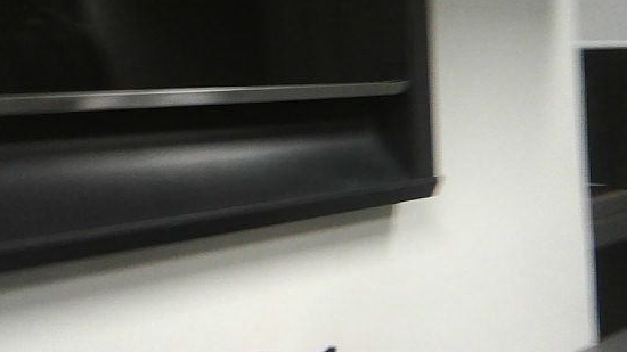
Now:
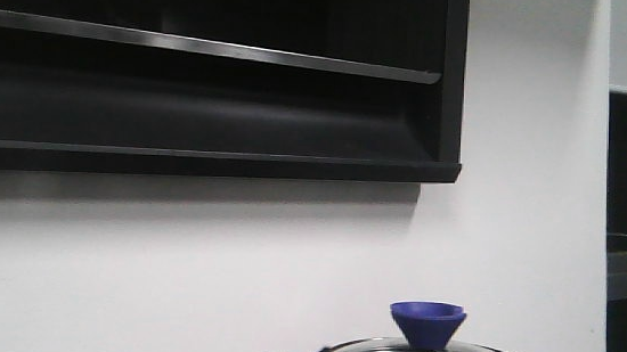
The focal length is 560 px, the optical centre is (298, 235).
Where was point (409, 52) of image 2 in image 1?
[373, 57]
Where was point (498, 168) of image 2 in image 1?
[476, 161]
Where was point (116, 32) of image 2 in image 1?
[27, 102]
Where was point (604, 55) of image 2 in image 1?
[578, 20]
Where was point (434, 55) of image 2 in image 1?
[397, 60]
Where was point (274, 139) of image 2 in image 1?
[232, 184]
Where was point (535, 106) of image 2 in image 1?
[510, 89]
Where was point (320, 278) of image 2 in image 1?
[301, 317]
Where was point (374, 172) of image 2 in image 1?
[348, 202]
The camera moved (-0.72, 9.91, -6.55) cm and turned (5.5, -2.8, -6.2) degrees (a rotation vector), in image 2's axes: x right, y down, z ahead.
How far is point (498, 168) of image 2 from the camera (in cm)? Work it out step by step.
In image 1: (476, 161)
Lens distortion: small
Without the rotation = (476, 161) rotated by (-5.5, 2.8, 6.2) degrees = (510, 236)
Parallax in y = 236 - 168 = 68 px
Pixels from centre = 236 - 235 = 1 px
Depth = (focal length * move down - pixels from centre * move ahead) / parallax = (560 * 9.91 - 1 * (-6.55)) / 68 = (5549.6 - (-6.55)) / 68 = 5556.15 / 68 = 81.7 cm
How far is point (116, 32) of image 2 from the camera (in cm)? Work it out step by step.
In image 1: (27, 102)
Lens distortion: small
Without the rotation = (27, 102) rotated by (-5.5, 2.8, 6.2) degrees = (77, 134)
Parallax in y = 134 - 32 = 102 px
Pixels from centre = 134 - 235 = -101 px
Depth = (focal length * move down - pixels from centre * move ahead) / parallax = (560 * 9.91 - (-101) * (-6.55)) / 102 = (5549.6 - 661.55) / 102 = 4888.05 / 102 = 47.9 cm
